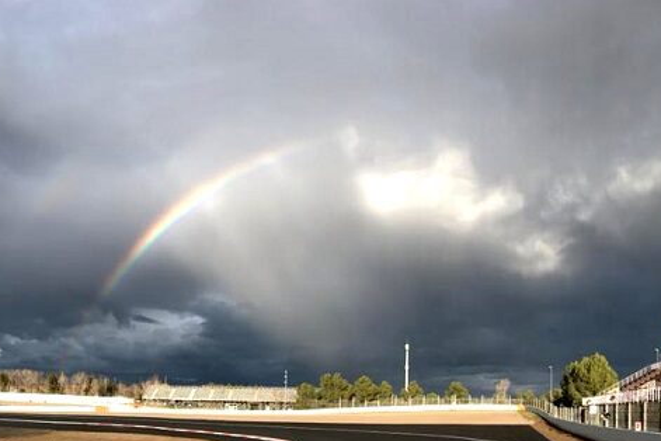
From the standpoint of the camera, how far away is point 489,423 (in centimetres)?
6671

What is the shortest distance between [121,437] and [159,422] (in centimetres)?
2400

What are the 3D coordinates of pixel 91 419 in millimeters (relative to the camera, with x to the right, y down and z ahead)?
(-20302, 16913, 64953)

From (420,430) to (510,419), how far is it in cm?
2519

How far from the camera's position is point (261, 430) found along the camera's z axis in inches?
1977

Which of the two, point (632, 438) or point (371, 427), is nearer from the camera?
point (632, 438)

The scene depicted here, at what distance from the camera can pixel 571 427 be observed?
2013 inches

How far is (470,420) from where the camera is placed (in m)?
73.2

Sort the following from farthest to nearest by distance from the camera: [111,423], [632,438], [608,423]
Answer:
[111,423] > [608,423] > [632,438]

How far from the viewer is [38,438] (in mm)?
36813

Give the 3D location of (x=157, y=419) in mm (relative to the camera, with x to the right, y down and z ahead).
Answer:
(-15694, 18069, 69544)

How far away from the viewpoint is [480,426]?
61320 mm

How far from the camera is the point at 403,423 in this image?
67.3 metres

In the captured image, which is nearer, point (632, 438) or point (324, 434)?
point (632, 438)

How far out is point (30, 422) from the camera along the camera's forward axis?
56698mm

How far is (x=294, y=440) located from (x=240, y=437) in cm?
410

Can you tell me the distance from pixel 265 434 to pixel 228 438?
5.13m

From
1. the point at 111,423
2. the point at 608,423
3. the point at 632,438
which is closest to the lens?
the point at 632,438

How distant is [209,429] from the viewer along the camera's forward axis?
169 feet

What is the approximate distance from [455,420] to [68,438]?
44303 mm

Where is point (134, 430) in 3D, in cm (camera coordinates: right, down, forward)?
(-1197, 1280, 4656)

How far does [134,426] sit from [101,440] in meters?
16.4
